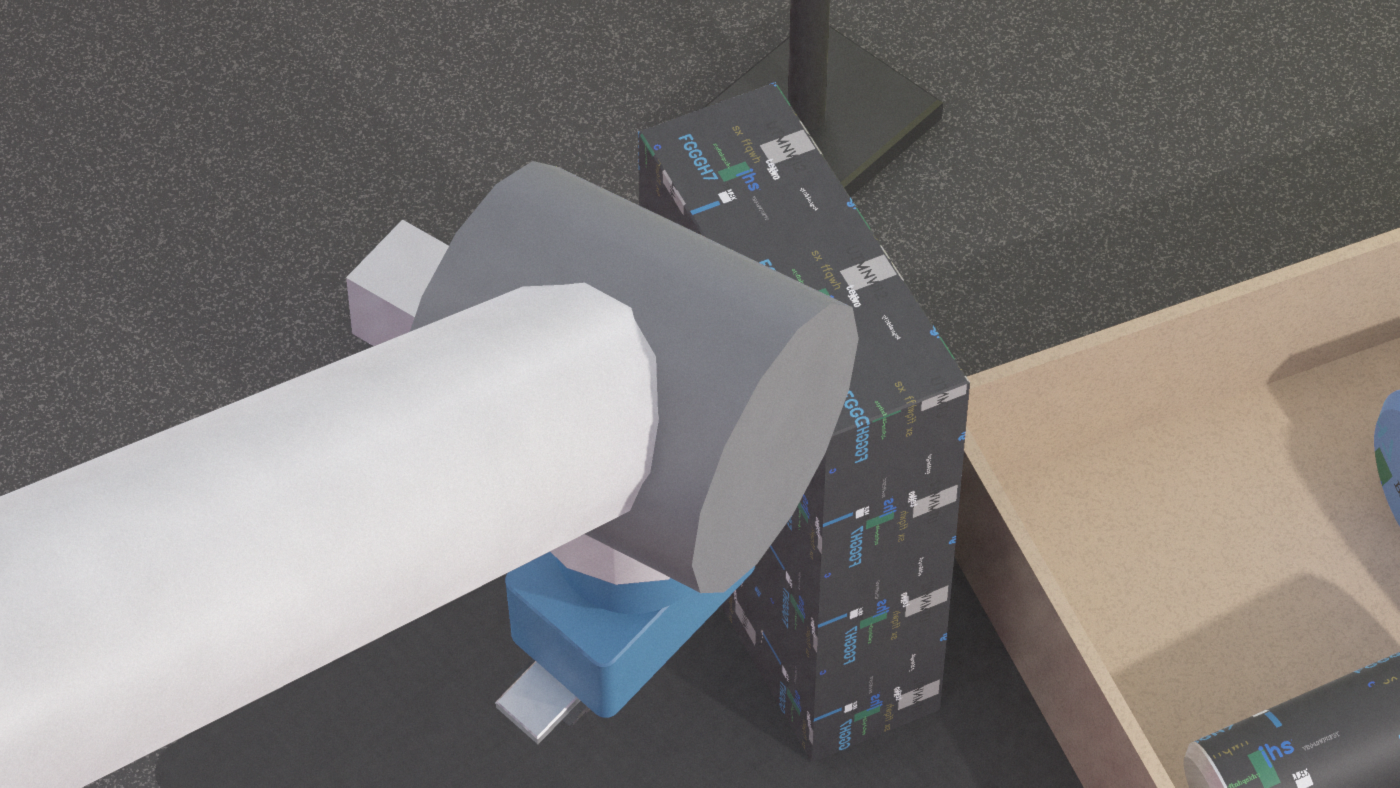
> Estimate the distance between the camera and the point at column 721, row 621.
5.5 feet.
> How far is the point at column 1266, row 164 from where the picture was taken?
6.0 feet.
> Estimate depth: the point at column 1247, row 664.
5.4 feet.
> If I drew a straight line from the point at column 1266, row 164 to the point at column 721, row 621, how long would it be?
1.1 feet.
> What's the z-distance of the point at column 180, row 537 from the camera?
2.7 feet.
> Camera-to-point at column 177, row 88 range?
6.0 feet.
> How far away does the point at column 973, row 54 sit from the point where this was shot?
6.1 feet.
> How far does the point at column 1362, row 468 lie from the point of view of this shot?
5.6 feet.
